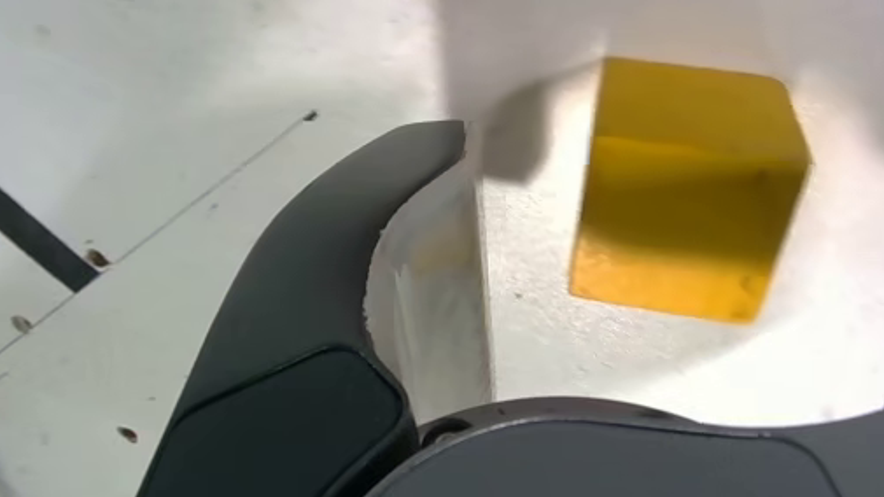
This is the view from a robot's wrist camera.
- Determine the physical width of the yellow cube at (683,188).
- It's about 0.039 metres across.
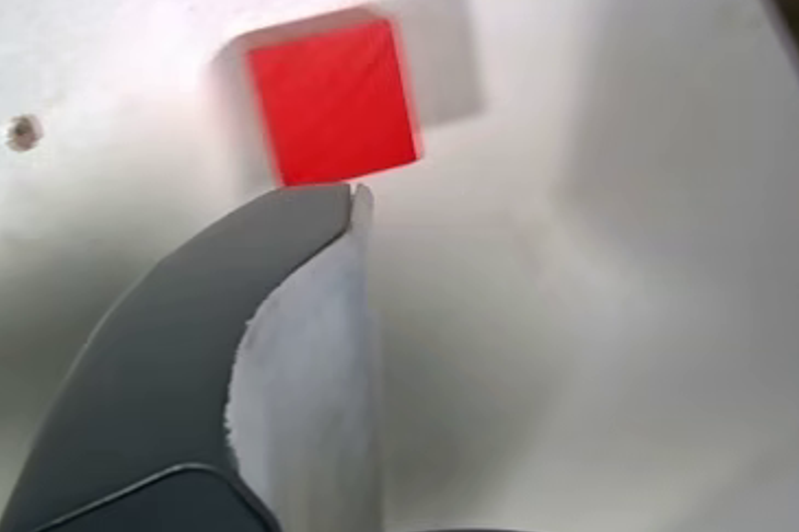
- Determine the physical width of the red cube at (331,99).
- It's about 0.040 metres across.
